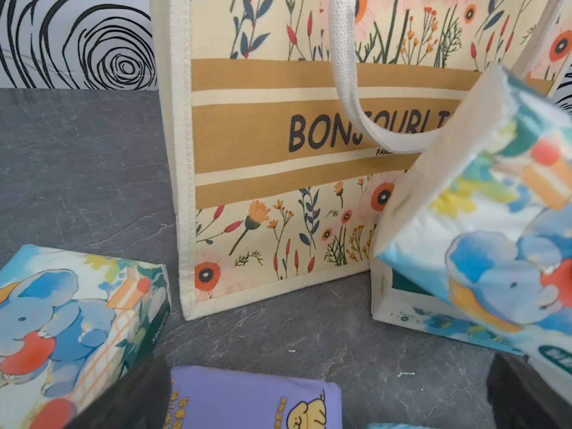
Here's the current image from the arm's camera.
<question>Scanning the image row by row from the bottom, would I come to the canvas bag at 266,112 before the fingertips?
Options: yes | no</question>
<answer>no</answer>
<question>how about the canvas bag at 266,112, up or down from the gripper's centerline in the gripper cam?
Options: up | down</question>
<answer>up</answer>
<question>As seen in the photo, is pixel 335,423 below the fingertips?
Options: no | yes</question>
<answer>yes</answer>
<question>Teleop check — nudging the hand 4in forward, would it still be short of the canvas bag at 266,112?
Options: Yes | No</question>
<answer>Yes</answer>
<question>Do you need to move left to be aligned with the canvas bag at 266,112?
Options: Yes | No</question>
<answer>Yes</answer>
